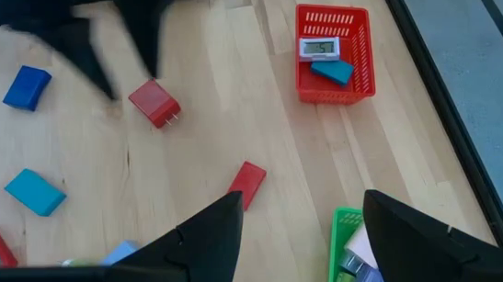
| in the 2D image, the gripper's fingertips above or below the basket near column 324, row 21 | below |
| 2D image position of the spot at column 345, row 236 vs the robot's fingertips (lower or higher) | lower |
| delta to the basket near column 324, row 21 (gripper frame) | right by 2.4 inches, up by 3.3 inches, forward by 16.9 inches |
